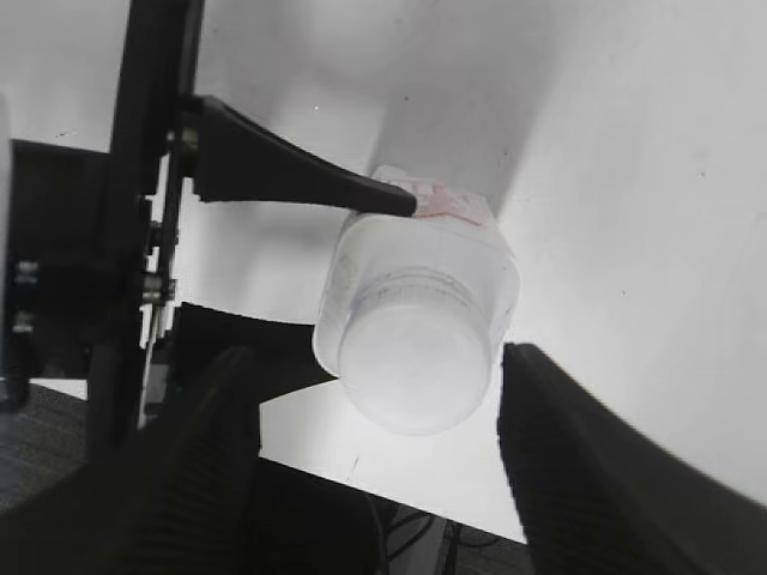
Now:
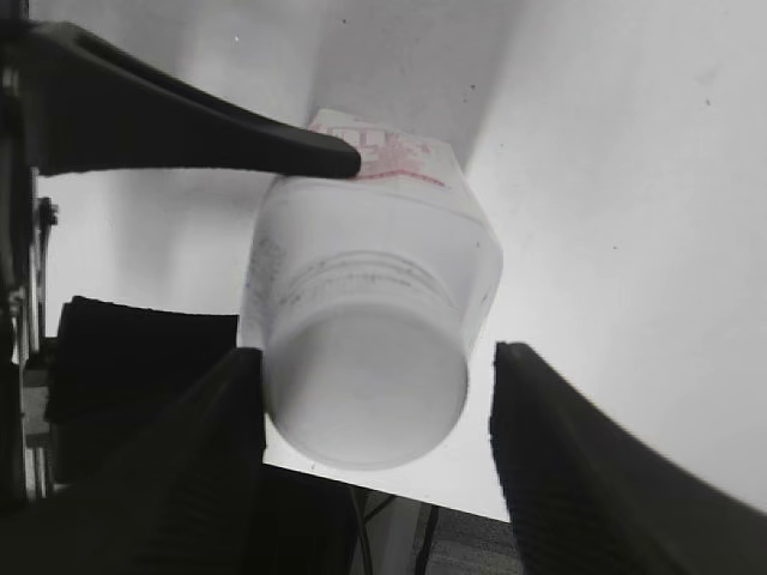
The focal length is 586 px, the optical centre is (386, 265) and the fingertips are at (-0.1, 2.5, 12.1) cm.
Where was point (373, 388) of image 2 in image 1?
[419, 368]
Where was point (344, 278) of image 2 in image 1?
[403, 287]
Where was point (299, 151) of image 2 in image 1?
[374, 195]
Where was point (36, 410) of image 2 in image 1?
[157, 384]
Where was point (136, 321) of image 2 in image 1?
[228, 323]
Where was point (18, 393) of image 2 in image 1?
[143, 370]
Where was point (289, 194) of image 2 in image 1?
[365, 224]
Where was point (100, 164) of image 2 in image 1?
[238, 197]
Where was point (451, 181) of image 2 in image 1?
[485, 222]
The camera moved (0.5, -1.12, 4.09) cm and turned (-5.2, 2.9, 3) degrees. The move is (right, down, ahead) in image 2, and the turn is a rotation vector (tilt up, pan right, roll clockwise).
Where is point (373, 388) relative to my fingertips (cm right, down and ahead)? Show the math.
Match in image 1: (419, 368)
Lens distortion: small
Corrected for the turn = (419, 368) rotated by (5.2, -2.9, -3) degrees = (393, 313)
Shift in y = 313 − 388 = -75 px
Pixels from centre = 313 − 265 = 48 px
Depth = (focal length × move down − pixels from centre × move ahead) / shift = (586 × (-1.12) − 48 × 4.09) / (-75) = (-656.32 − 196.32) / (-75) = -852.64 / (-75) = 11.4 cm
Right of the camera = (x − centre x) × depth / focal length = (373 − 386) × 11.4 / 586 = -0.3 cm
Down from the camera = (y − centre y) × depth / focal length = (388 − 265) × 11.4 / 586 = 2.4 cm
Offset = (right, down, depth) − fingertips = (-0.3, 2.4, 11.4) − (-0.1, 2.5, 12.1) = (-0.2, -0.1, -0.7) cm
Would the fingertips close on that exact spot? yes
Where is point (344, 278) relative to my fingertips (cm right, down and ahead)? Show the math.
Match in image 1: (403, 287)
Lens distortion: small
Corrected for the turn = (403, 287) rotated by (5.2, -2.9, -3) degrees = (373, 234)
Shift in y = 234 − 278 = -44 px
Pixels from centre = 234 − 265 = -31 px
Depth = (focal length × move down − pixels from centre × move ahead) / shift = (586 × (-1.12) − (-31) × 4.09) / (-44) = (-656.32 − (-126.79)) / (-44) = -529.53 / (-44) = 12.0 cm
Right of the camera = (x − centre x) × depth / focal length = (344 − 386) × 12.0 / 586 = -0.9 cm
Down from the camera = (y − centre y) × depth / focal length = (278 − 265) × 12.0 / 586 = 0.3 cm
Offset = (right, down, depth) − fingertips = (-0.9, 0.3, 12.0) − (-0.1, 2.5, 12.1) = (-0.8, -2.2, -0.1) cm
Would the fingertips close on that exact spot? no
